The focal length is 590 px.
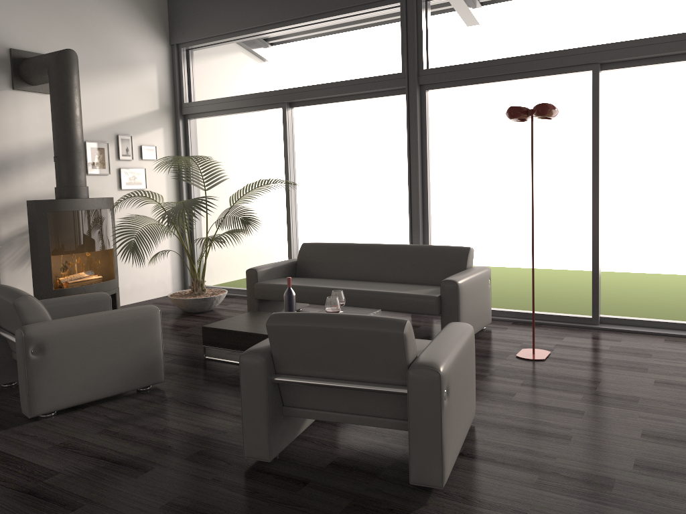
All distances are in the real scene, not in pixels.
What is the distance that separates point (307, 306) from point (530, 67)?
3.15 metres

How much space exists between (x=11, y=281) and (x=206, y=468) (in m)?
3.93

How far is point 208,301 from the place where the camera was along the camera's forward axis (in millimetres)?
6087

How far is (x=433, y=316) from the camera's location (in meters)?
5.70

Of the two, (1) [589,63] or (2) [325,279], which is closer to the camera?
(1) [589,63]

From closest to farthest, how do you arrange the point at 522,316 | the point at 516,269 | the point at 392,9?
the point at 522,316 → the point at 392,9 → the point at 516,269

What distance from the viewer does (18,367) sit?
336 centimetres

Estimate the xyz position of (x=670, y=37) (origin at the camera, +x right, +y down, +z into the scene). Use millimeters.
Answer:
(2524, -1520, 4579)

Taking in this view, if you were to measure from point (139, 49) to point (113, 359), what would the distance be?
177 inches

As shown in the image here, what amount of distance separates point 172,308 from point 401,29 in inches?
148

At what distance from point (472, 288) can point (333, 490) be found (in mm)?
2569

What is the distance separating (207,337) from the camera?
14.7 ft

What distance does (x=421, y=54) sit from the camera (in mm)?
5641

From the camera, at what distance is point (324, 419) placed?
272 centimetres

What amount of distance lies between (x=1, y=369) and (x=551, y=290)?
18.0 ft

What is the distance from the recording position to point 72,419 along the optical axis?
337 centimetres

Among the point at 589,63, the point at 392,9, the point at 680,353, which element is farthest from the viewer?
the point at 392,9

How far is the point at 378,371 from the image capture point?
2.53 metres

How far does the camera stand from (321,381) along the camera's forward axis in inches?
103

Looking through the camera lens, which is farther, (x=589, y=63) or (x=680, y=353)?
(x=589, y=63)

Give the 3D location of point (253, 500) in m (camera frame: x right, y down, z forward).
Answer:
(-0.37, 1.09, 2.43)

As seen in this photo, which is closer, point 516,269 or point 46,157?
point 46,157

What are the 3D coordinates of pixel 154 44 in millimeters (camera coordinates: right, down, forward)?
(-2251, -2265, 7087)
